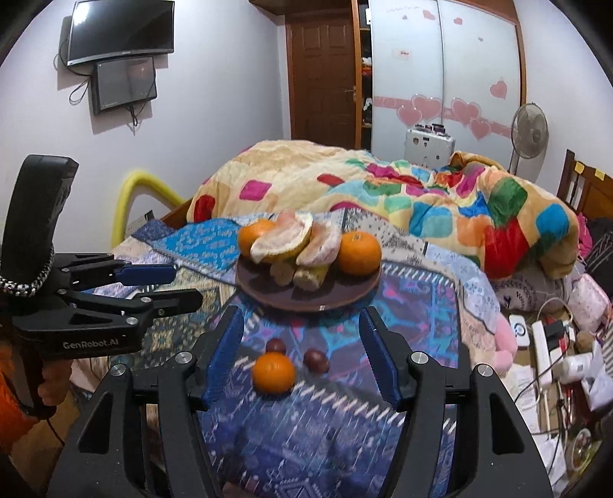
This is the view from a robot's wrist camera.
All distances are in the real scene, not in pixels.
Measure how far the spot at (x=267, y=261) and the spot at (x=356, y=233) are from each other.
Answer: The distance is about 11.9 centimeters.
how far between the spot at (x=289, y=64) and the spot at (x=445, y=354)
Answer: They're about 300.9 centimeters apart.
Along the viewing direction, how far away is the spot at (x=265, y=277)?
Answer: Close to 31.1 centimeters.
For my depth test, please say which of the spot at (x=445, y=354) and the spot at (x=168, y=98) is the farther object.
Answer: The spot at (x=168, y=98) sits farther back.
what's the gap in depth from the spot at (x=267, y=261) to the spot at (x=336, y=109)
Answer: The spot at (x=336, y=109) is 200.6 centimeters farther back.
camera to the spot at (x=289, y=64) distance pls
Answer: It's about 210.1 centimeters away.
What distance separates the spot at (x=356, y=233) from the camera?
Answer: Close to 30.1 centimeters.
